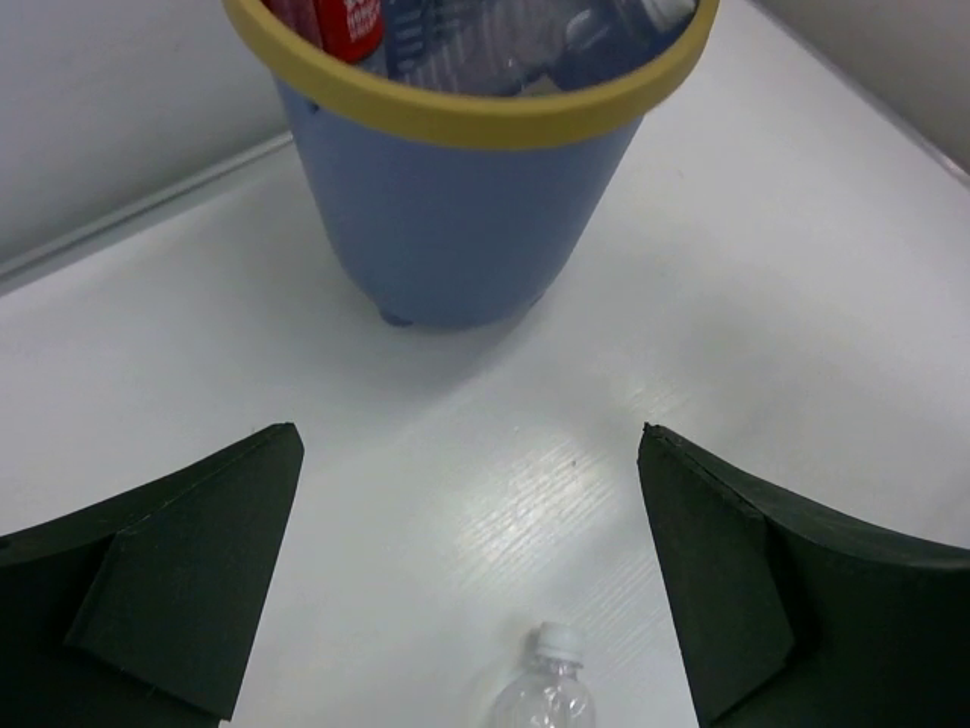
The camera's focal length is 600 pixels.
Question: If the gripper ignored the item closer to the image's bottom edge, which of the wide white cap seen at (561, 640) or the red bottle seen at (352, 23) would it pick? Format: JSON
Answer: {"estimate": "the red bottle"}

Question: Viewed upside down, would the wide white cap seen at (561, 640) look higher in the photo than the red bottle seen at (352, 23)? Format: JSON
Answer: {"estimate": "yes"}

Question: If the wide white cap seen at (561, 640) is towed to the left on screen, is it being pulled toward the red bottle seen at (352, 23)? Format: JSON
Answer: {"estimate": "yes"}

